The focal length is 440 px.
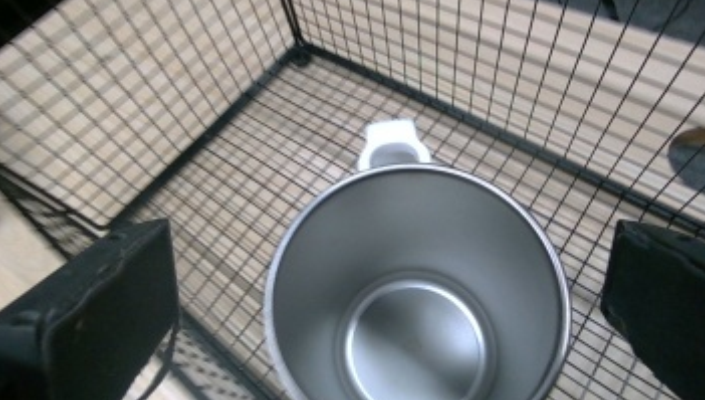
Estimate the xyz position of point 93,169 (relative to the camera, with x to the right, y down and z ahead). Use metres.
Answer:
(-0.192, -0.022, 0.319)

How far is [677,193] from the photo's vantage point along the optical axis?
0.24m

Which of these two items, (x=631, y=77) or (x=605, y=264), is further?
(x=631, y=77)

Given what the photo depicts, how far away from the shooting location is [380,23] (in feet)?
1.14

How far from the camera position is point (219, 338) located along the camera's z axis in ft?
0.79

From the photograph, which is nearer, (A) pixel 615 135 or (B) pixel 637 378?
(B) pixel 637 378

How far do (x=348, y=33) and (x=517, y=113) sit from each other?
5.86 inches

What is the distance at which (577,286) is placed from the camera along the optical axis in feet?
0.74

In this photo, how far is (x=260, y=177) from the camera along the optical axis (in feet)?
0.95

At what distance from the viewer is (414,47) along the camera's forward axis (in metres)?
0.33

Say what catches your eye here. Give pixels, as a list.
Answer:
- cup [416, 310]

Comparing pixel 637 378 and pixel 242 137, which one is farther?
pixel 242 137

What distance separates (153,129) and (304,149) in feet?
0.41

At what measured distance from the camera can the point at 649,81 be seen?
0.28m

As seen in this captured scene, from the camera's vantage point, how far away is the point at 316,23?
330 mm

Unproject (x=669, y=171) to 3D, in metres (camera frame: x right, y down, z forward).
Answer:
(0.180, -0.016, 0.248)

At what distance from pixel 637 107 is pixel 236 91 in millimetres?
275

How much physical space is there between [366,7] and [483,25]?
9.6cm
